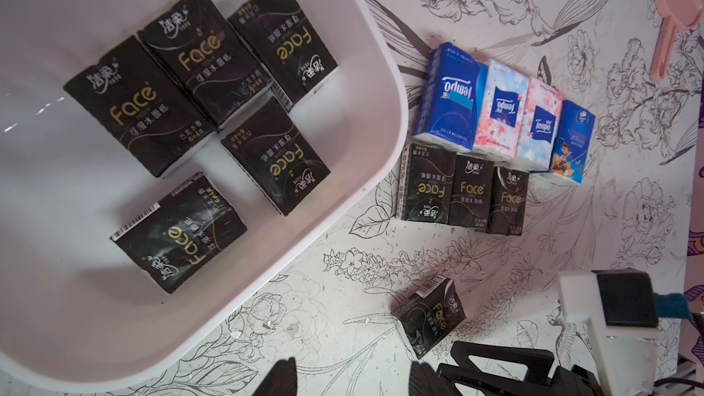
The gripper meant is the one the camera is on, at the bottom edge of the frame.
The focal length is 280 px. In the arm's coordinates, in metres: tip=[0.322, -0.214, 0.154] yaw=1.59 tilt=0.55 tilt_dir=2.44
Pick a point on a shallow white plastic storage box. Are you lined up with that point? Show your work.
Shallow white plastic storage box: at (79, 325)
Where the gripper would land: (289, 276)
Error right in the picture ≈ -0.122 m
Error up in the picture ≈ -0.008 m
Picture right, in the arm's axes = (cos(yaw), sin(yaw)) = (cos(1.59), sin(1.59)) = (-0.019, 1.000)
Picture up, in the arm's axes = (-sin(yaw), cos(yaw)) = (-1.000, -0.019)
Move = error right × picture right + error up × picture up = -0.122 × (-0.019, 1.000) + (-0.008) × (-1.000, -0.019) = (0.010, -0.122) m
Target = tip + move = (0.322, -0.214) + (0.010, -0.122) = (0.332, -0.336) m
Distance to move = √(0.010² + (-0.122)²) = 0.122 m
Lined up (within 0.02 m)? 0.122 ≥ 0.02, so no
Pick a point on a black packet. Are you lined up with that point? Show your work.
Black packet: at (191, 224)
Where the gripper would land: (289, 276)
Error right in the picture ≈ -0.064 m
Error up in the picture ≈ 0.044 m
Picture right, in the arm's axes = (cos(yaw), sin(yaw)) = (cos(1.59), sin(1.59)) = (-0.019, 1.000)
Picture up, in the arm's axes = (-sin(yaw), cos(yaw)) = (-1.000, -0.019)
Move = error right × picture right + error up × picture up = -0.064 × (-0.019, 1.000) + 0.044 × (-1.000, -0.019) = (-0.043, -0.065) m
Target = tip + move = (0.322, -0.214) + (-0.043, -0.065) = (0.279, -0.279) m
Distance to move = √((-0.043)² + (-0.065)²) = 0.078 m
Lined up (within 0.02 m)? 0.078 ≥ 0.02, so no
